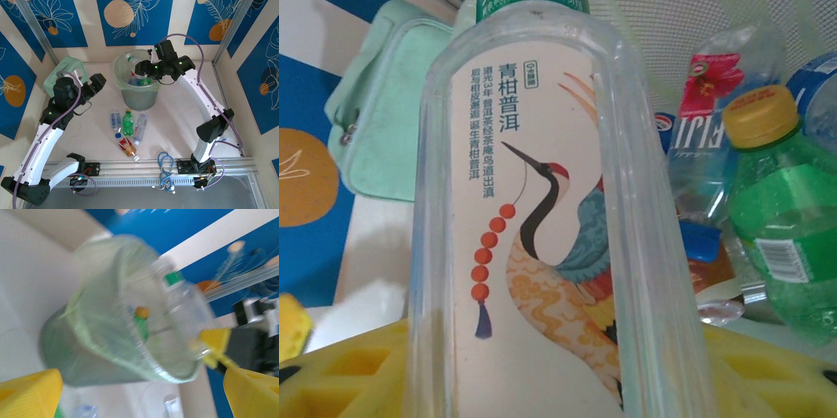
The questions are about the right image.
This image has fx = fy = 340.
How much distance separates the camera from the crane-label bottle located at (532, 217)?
Around 2.5 in.

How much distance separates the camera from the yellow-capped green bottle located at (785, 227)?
Around 6.4 in.

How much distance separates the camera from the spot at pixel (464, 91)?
Around 2.9 in.

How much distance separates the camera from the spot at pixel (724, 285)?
Around 9.1 in.

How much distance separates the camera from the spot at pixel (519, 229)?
Around 2.5 in.

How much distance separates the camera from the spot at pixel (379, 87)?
Around 15.8 in.

